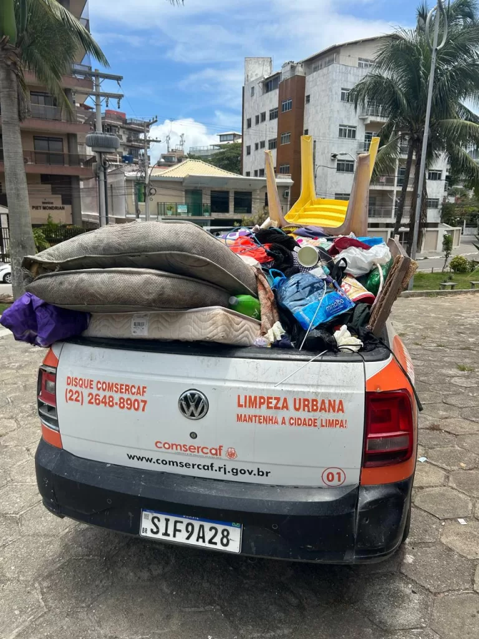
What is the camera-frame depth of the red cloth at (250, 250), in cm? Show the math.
Edges: (234, 240), (270, 261)
Actual size parallel to the image plane ≈ 31.0 cm
Size in the image = √((270 - 234)² + (261 - 240)²) = 42 px
Focal length ≈ 470 px
Depth = focal length × actual size / size in the image = 470 × 31.0 / 42 = 346.9 cm
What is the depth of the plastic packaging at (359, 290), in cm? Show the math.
Edges: (342, 279), (371, 304)
Actual size parallel to the image plane ≈ 23.2 cm
Size in the image = √((371 - 342)² + (304 - 279)²) = 38 px
Depth = focal length × actual size / size in the image = 470 × 23.2 / 38 = 286.9 cm
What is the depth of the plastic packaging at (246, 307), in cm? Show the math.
Edges: (229, 300), (260, 311)
Actual size parallel to the image plane ≈ 17.4 cm
Size in the image = √((260 - 229)² + (311 - 300)²) = 33 px
Depth = focal length × actual size / size in the image = 470 × 17.4 / 33 = 247.8 cm
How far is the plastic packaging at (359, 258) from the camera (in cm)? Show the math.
Edges: (344, 270), (389, 251)
Actual size parallel to the image plane ≈ 32.3 cm
Size in the image = √((389 - 344)² + (270 - 251)²) = 49 px
Depth = focal length × actual size / size in the image = 470 × 32.3 / 49 = 309.8 cm
